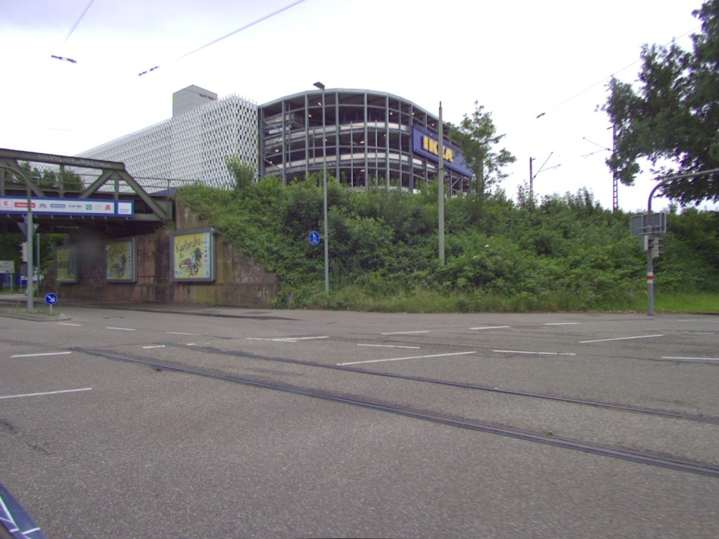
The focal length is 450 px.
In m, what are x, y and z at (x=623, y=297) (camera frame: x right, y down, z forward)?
(12.55, 1.27, 21.56)

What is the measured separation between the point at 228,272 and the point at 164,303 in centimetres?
604

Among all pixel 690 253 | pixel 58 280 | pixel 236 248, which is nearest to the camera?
pixel 236 248

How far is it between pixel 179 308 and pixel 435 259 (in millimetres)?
14921

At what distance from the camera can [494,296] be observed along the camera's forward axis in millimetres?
19284

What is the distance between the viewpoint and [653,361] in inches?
298

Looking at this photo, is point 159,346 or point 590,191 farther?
point 590,191

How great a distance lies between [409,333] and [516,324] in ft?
13.8

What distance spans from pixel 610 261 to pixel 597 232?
5762 mm

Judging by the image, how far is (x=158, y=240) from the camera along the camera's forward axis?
27.3 meters

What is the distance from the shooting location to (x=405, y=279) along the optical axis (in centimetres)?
2103

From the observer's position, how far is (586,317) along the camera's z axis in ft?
55.5

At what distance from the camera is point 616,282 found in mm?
21761

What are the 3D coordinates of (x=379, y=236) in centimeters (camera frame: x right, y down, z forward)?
(98, -158, 2241)

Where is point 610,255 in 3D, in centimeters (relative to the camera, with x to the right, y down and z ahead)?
(1307, -73, 2360)

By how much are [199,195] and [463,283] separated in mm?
16657

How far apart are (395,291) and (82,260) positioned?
86.2 feet

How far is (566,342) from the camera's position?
10087 millimetres

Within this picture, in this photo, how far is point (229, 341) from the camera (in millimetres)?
11096

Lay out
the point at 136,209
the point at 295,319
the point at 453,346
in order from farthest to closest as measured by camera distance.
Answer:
the point at 136,209 → the point at 295,319 → the point at 453,346

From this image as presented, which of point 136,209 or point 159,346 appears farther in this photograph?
point 136,209

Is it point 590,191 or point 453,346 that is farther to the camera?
point 590,191

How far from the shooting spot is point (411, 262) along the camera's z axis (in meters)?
22.0
